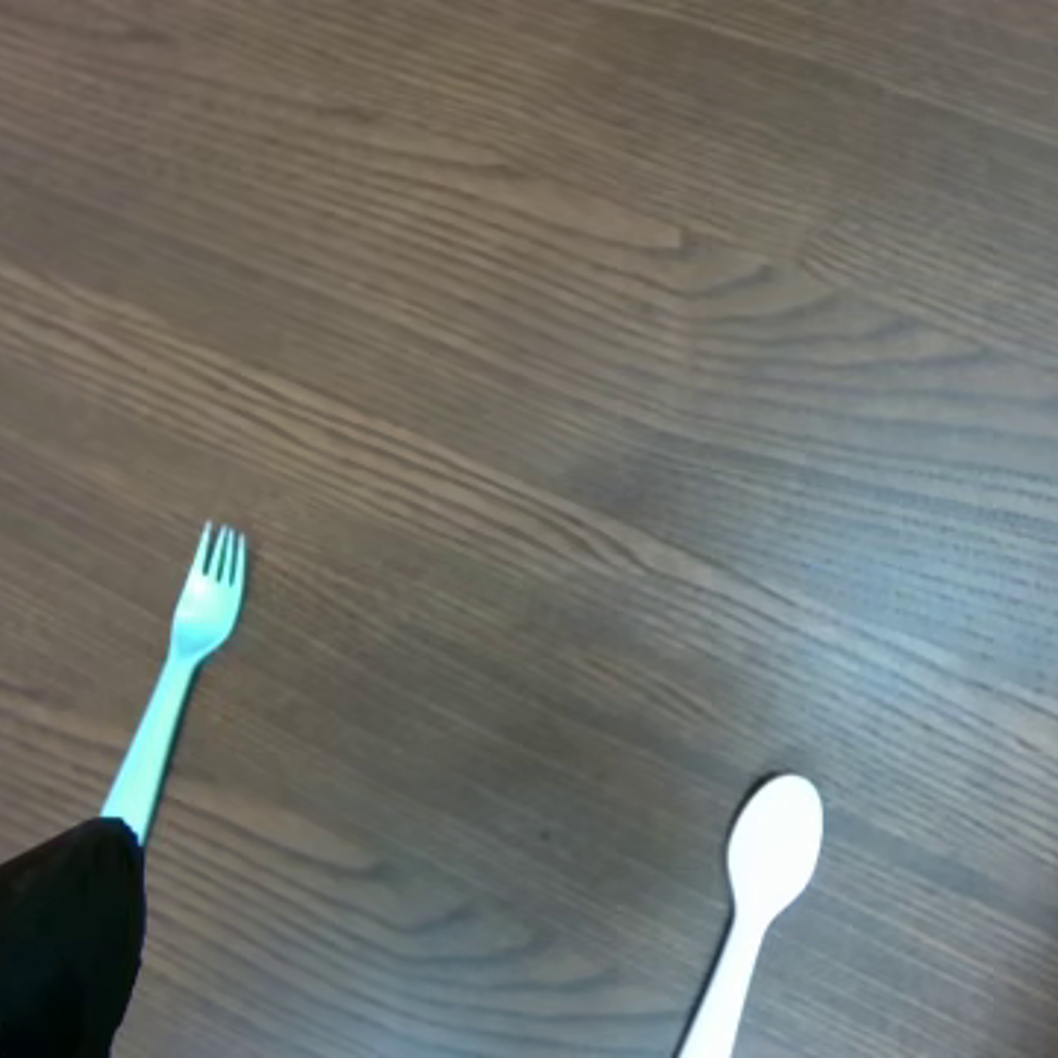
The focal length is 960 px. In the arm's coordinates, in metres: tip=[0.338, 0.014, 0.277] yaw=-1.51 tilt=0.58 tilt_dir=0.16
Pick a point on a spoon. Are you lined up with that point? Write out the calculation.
Spoon: pixel (777, 833)
Where the gripper would land: (662, 703)
Error right in the image ≈ 0.044 m
Error up in the image ≈ -0.048 m
Image right, in the arm's axes = (cos(yaw), sin(yaw)) = (cos(-1.51), sin(-1.51)) = (0.061, -0.998)
Image up, in the arm's axes = (-sin(yaw), cos(yaw)) = (0.998, 0.061)
Move = error right · image right + error up · image up = 0.044 · (0.061, -0.998) + (-0.048) · (0.998, 0.061) = (-0.045, -0.047) m
Target = tip + move = (0.338, 0.014) + (-0.045, -0.047) = (0.293, -0.033) m
Length of the move = √((-0.045)² + (-0.047)²) = 0.065 m
Lined up (within 0.02 m)? 0.065 ≥ 0.02, so no
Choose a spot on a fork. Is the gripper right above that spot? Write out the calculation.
Fork: pixel (216, 577)
Where the gripper would land: (662, 703)
Error right in the image ≈ -0.182 m
Error up in the image ≈ 0.049 m
Image right, in the arm's axes = (cos(yaw), sin(yaw)) = (cos(-1.51), sin(-1.51)) = (0.061, -0.998)
Image up, in the arm's axes = (-sin(yaw), cos(yaw)) = (0.998, 0.061)
Move = error right · image right + error up · image up = -0.182 · (0.061, -0.998) + 0.049 · (0.998, 0.061) = (0.038, 0.185) m
Target = tip + move = (0.338, 0.014) + (0.038, 0.185) = (0.376, 0.199) m
Length of the move = √(0.038² + 0.185²) = 0.189 m
Lined up (within 0.02 m)? 0.189 ≥ 0.02, so no
